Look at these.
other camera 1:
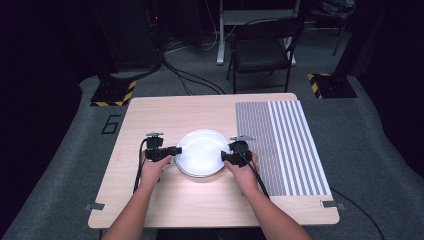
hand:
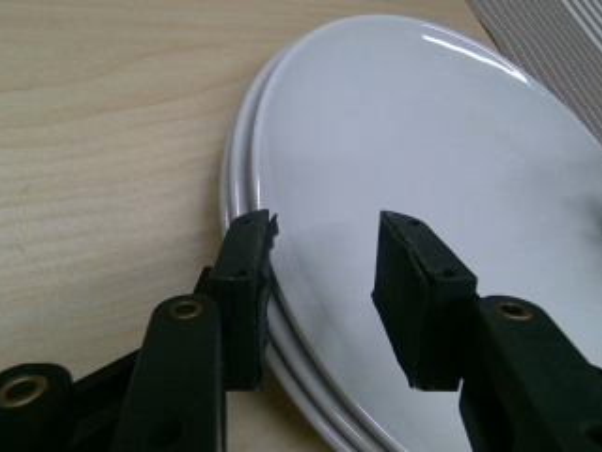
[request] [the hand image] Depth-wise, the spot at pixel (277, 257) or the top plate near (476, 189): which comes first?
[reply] The spot at pixel (277, 257)
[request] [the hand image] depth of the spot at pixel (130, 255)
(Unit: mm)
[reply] 126 millimetres
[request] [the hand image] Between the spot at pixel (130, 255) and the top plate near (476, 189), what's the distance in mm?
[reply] 153 millimetres
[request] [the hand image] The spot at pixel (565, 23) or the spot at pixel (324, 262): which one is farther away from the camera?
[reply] The spot at pixel (565, 23)
